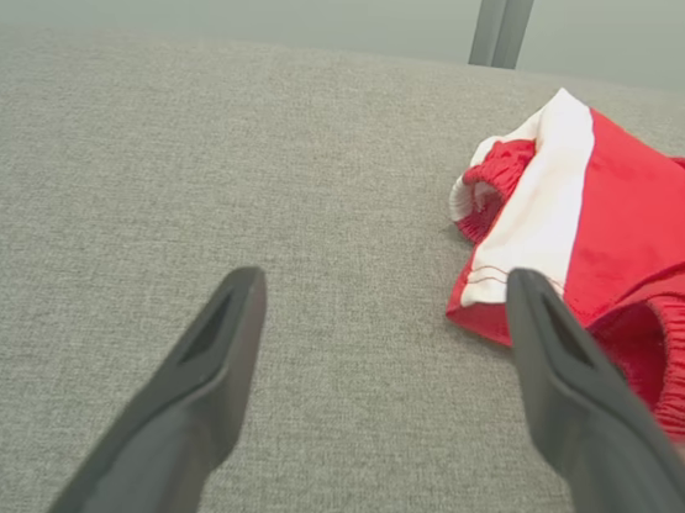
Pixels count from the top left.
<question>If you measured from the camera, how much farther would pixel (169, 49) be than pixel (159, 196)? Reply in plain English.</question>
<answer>159 mm more distance.</answer>
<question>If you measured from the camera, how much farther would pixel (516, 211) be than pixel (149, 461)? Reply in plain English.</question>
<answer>175 mm more distance.</answer>
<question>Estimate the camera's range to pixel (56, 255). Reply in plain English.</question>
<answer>Roughly 252 mm.</answer>
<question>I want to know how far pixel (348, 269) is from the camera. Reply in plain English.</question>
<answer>The depth is 258 mm.</answer>
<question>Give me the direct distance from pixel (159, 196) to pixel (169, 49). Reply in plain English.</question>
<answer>It's about 206 mm.</answer>
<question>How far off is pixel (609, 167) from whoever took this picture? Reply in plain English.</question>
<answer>277 mm from the camera.</answer>
